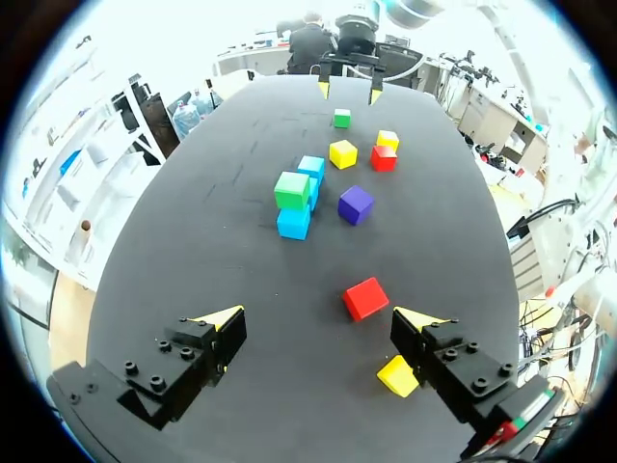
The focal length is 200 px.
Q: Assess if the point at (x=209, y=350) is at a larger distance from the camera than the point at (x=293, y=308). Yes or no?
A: no
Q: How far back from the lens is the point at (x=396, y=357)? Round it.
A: 17 cm
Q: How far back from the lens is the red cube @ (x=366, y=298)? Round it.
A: 17 cm
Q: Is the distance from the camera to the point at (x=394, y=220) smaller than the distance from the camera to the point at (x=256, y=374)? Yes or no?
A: no
